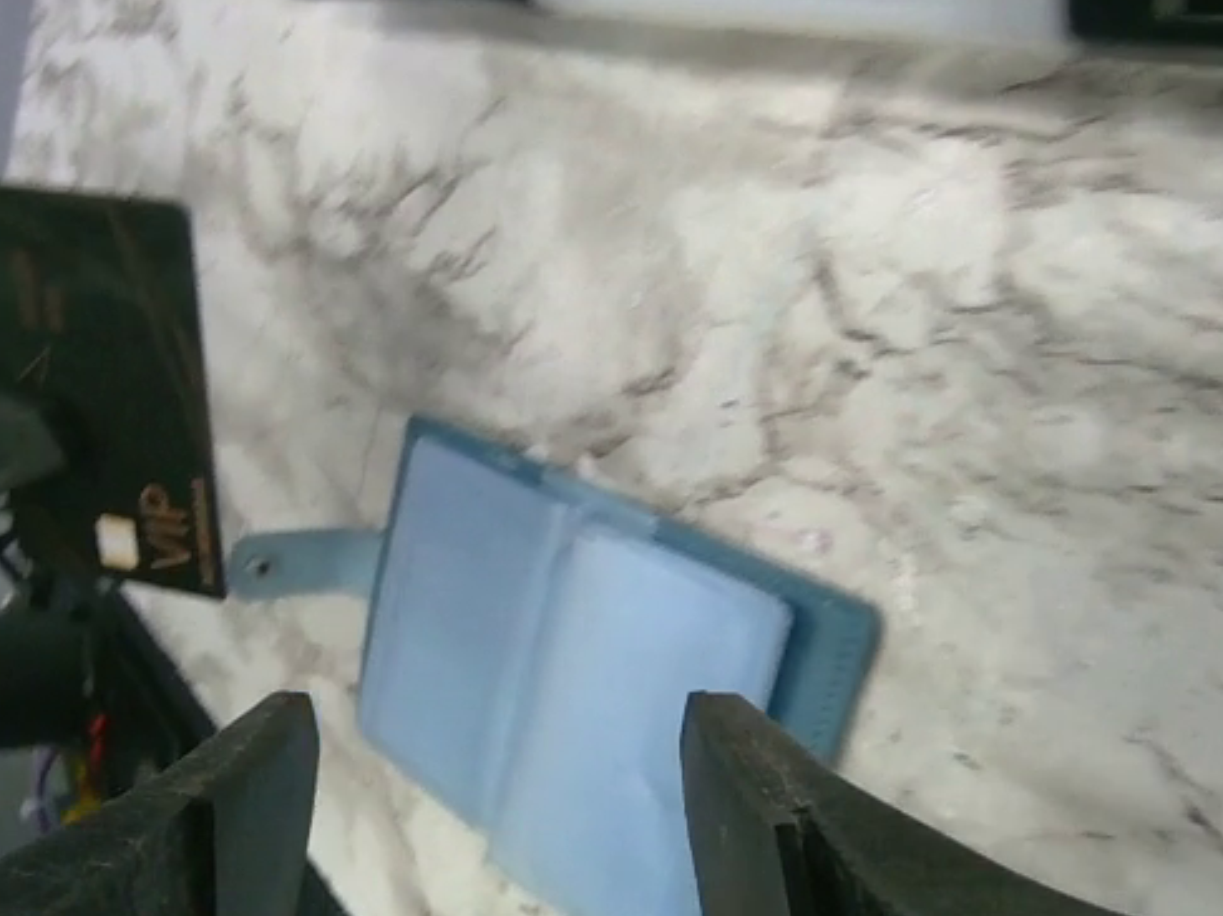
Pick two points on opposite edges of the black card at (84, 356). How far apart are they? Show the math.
Actual size ≈ 8.0 cm
Edges: (67, 195), (109, 575)
Apparent size = √((109 - 67)² + (575 - 195)²) = 382 px
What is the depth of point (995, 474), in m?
0.199
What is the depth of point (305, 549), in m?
0.330
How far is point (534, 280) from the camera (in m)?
0.288
